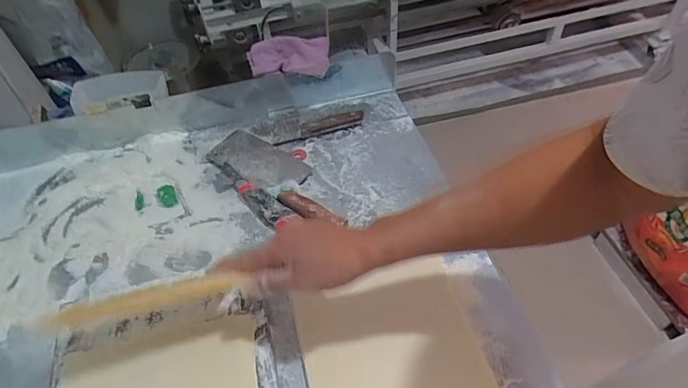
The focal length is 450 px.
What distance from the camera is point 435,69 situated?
221.8 cm

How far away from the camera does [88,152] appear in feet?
2.79

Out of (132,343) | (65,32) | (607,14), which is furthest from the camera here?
(607,14)

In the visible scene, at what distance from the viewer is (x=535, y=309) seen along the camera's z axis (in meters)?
1.53

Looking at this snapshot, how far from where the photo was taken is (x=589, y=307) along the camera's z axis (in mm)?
1495

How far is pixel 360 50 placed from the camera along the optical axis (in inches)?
77.70

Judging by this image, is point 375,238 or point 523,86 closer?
point 375,238

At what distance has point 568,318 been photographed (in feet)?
4.94

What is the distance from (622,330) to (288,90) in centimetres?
135.7

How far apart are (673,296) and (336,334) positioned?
131.9 centimetres

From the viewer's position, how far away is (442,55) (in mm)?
2162

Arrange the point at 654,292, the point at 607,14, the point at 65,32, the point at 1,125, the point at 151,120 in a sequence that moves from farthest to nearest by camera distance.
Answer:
1. the point at 607,14
2. the point at 65,32
3. the point at 654,292
4. the point at 1,125
5. the point at 151,120

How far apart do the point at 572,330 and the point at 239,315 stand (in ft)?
4.35

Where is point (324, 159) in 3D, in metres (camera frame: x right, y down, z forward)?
(-0.036, -0.064, 0.828)

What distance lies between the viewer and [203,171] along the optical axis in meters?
0.81

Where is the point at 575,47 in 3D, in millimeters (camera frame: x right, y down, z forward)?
(1251, -793, 2421)

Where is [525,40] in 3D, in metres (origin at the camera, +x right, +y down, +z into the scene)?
(0.911, -0.768, 2.239)

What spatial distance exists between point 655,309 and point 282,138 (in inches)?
53.05

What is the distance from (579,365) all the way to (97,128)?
5.155 ft

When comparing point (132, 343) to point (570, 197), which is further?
point (132, 343)

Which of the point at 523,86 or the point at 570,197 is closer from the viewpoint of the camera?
the point at 570,197

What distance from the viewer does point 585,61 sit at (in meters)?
2.51

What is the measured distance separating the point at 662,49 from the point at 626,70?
0.23m
